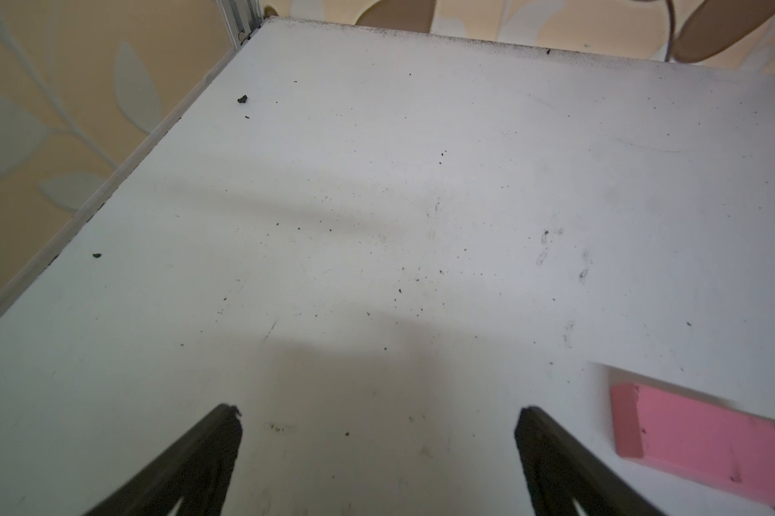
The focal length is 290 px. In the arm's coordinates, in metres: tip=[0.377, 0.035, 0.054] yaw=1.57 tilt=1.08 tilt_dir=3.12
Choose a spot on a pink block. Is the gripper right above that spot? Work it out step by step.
Pink block: at (701, 442)
Where the gripper would land: (377, 433)
Error right in the picture ≈ 0.133 m
Error up in the picture ≈ -0.005 m
Picture right, in the arm's axes = (cos(yaw), sin(yaw)) = (cos(1.57), sin(1.57)) = (0.001, 1.000)
Picture up, in the arm's axes = (-sin(yaw), cos(yaw)) = (-1.000, 0.001)
Move = error right × picture right + error up × picture up = 0.133 × (0.001, 1.000) + (-0.005) × (-1.000, 0.001) = (0.005, 0.133) m
Target = tip + move = (0.377, 0.035) + (0.005, 0.133) = (0.382, 0.168) m
Distance to move = √(0.005² + 0.133²) = 0.133 m
Lined up (within 0.02 m)? 0.133 ≥ 0.02, so no
